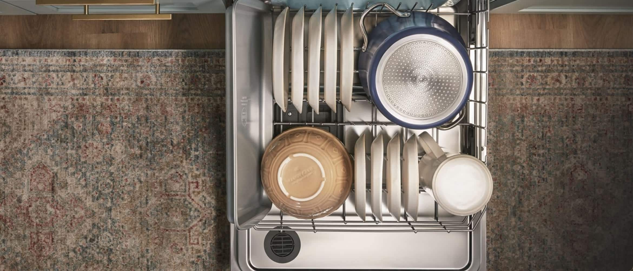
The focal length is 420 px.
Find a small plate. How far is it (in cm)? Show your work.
Pixel: (314, 58)
Edges: (315, 112), (316, 9)
Size in the image = sqrt((316 - 315)^2 + (112 - 9)^2) = 103 px
Physical size ≈ 19.1 cm
Depth = focal length * physical size / size in the image = 420 * 19.1 / 103 = 77.9 cm
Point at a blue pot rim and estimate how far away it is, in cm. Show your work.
Pixel: (394, 41)
Edges: (368, 85), (470, 58)
Size in the image = sqrt((470 - 368)^2 + (85 - 58)^2) = 106 px
Physical size ≈ 18.8 cm
Depth = focal length * physical size / size in the image = 420 * 18.8 / 106 = 74.5 cm
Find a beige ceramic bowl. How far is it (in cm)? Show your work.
Pixel: (306, 173)
Edges: (275, 137), (337, 208)
Size in the image = sqrt((337 - 275)^2 + (208 - 137)^2) = 94 px
Physical size ≈ 18.9 cm
Depth = focal length * physical size / size in the image = 420 * 18.9 / 94 = 84.4 cm
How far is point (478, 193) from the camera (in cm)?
77.8
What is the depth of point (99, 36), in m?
1.080
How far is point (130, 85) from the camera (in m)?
1.069
